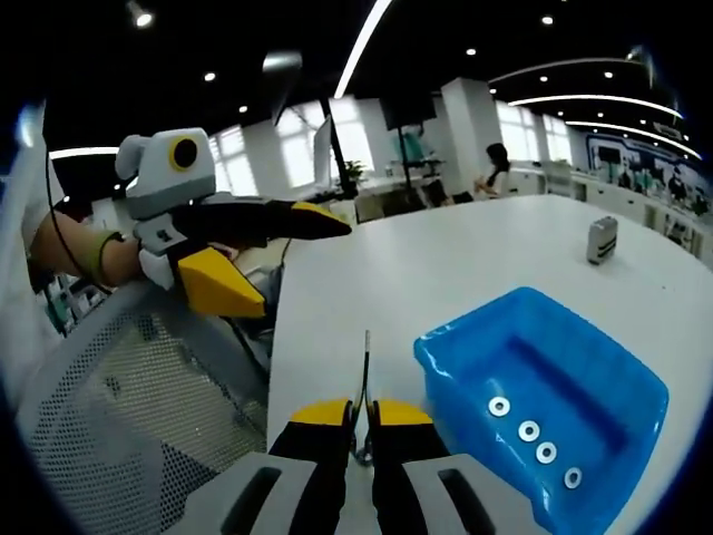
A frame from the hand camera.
How far is the shallow blue plastic container located at column 468, row 346 from where the picture was taken? Report lengths in centimeters.
15.7 cm.
distance camera the point at column 274, row 407
Report lengths in centimeters.
17.4 cm.
What's the z-distance of the point at column 425, row 156 from the camera? Report lengths in centimeters.
154.4 cm.
